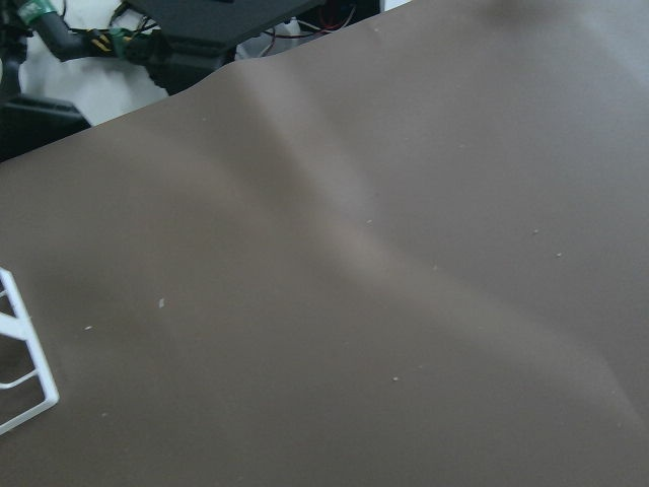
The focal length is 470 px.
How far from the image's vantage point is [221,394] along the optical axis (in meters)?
0.363

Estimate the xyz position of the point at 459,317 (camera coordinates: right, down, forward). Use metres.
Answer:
(0.108, 0.056, 0.377)

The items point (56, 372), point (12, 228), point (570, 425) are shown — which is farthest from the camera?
point (12, 228)

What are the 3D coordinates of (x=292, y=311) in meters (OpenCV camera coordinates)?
(-0.026, 0.054, 0.385)

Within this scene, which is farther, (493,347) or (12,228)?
(12,228)

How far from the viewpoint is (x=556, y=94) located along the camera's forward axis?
45.2 centimetres

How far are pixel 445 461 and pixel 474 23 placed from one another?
42.0 cm

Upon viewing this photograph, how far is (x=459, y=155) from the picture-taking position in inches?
17.00

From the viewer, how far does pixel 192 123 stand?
46.0 cm

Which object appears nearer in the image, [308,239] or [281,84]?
[308,239]

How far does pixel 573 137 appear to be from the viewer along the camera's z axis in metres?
0.433

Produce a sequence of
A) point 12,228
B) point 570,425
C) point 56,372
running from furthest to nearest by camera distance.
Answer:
point 12,228
point 56,372
point 570,425

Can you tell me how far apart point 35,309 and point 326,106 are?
0.316 meters

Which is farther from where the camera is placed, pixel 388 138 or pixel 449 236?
pixel 388 138

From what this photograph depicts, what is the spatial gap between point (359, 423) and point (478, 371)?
0.324 feet

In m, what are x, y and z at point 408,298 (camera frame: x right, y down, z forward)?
(0.068, 0.043, 0.384)

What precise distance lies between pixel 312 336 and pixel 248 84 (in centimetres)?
26.2

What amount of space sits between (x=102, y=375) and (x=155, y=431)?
63 millimetres

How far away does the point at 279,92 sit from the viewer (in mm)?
468

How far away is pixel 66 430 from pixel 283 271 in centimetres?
20.5

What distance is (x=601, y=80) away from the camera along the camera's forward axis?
17.94 inches

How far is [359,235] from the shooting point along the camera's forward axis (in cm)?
40.7

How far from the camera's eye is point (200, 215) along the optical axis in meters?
0.422
